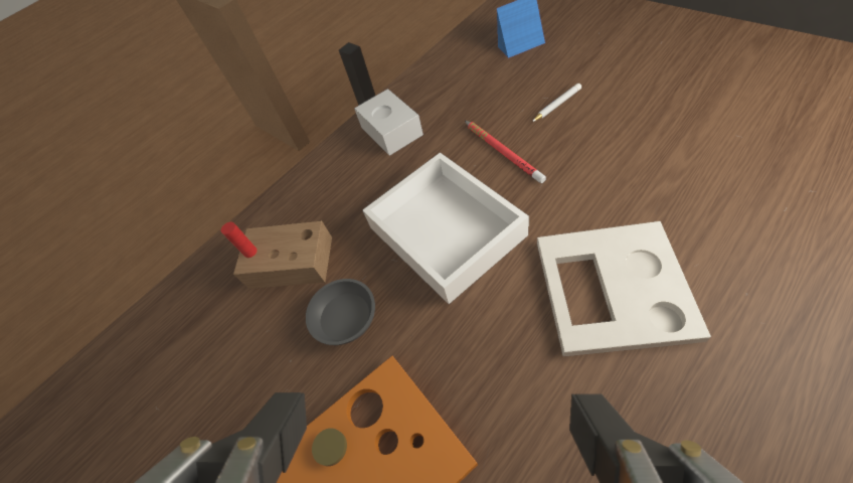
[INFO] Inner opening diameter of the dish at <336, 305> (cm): 6.6
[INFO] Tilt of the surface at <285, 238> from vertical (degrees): 90
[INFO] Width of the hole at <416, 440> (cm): 1.2
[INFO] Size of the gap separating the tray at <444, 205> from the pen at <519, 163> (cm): 6.2
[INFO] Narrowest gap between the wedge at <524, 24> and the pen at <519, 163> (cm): 14.9
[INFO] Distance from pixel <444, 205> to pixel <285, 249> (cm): 18.4
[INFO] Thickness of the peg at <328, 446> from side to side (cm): 2.9
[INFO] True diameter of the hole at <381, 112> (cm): 2.7
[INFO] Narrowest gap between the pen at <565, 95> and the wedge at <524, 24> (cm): 11.3
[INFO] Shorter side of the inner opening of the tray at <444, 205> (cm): 10.3
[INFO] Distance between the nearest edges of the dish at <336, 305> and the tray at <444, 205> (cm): 5.1
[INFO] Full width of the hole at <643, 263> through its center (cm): 3.2
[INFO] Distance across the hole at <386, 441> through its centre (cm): 2.1
